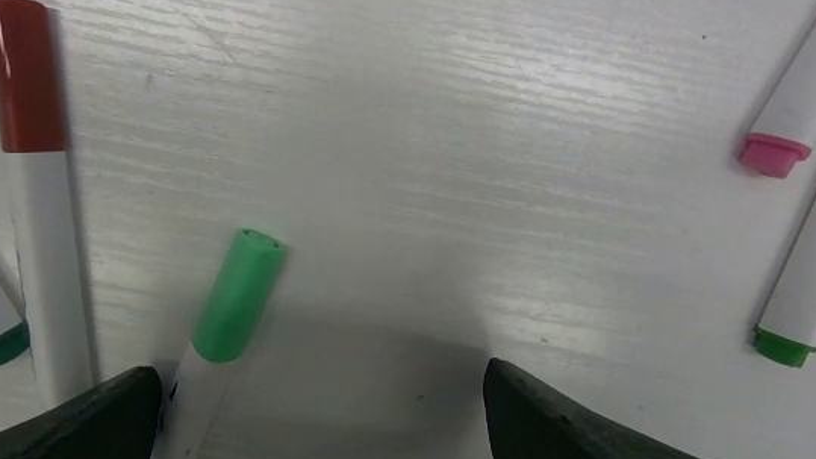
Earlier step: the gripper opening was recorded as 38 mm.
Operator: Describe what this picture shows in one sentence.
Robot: Several white-bodied markers with coloured caps or ends lie on a pale wood-grain surface, with two dark gripper fingers at the bottom edge.
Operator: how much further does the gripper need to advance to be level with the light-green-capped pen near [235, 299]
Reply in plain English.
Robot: About 0.9 centimeters, forward only.
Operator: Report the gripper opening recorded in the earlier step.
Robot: 38 mm
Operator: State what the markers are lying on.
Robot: The markers are lying on a pale surface with a wood-grain pattern.
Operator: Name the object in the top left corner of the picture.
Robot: A marker with a dark red cap
